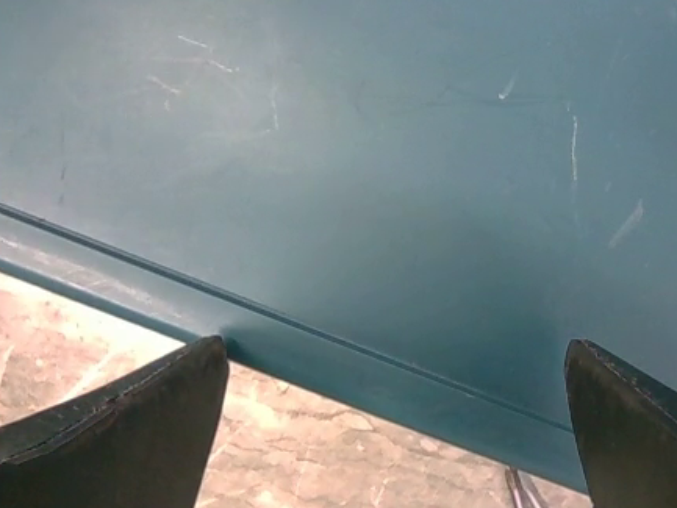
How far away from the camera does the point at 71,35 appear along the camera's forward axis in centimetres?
16.3

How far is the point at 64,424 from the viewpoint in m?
0.095

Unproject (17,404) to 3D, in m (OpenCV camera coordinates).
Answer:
(-0.166, 0.078, 0.338)

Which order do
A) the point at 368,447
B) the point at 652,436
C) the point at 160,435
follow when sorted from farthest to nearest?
1. the point at 368,447
2. the point at 160,435
3. the point at 652,436

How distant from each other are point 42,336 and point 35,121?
0.201 m

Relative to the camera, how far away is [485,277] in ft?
0.509

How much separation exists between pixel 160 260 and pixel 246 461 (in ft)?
0.644

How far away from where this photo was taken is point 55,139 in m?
0.165

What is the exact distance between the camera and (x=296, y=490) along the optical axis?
326mm

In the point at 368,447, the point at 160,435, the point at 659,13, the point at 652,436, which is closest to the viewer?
the point at 652,436

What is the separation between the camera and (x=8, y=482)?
0.076 metres

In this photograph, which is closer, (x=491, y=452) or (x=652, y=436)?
(x=652, y=436)

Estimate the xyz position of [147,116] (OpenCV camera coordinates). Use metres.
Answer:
(-0.047, -0.034, 0.162)

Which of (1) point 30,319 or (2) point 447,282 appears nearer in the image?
(2) point 447,282

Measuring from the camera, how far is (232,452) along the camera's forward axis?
32.8cm

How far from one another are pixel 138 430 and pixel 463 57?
11.3 cm

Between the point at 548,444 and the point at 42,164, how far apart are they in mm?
147

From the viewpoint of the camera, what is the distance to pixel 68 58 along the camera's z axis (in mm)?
164

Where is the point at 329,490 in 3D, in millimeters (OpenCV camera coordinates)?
(-5, 125, 324)

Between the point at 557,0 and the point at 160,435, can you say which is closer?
the point at 160,435

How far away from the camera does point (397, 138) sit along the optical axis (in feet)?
0.513

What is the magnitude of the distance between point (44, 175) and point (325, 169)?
0.071m

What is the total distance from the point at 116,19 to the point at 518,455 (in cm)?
15.0
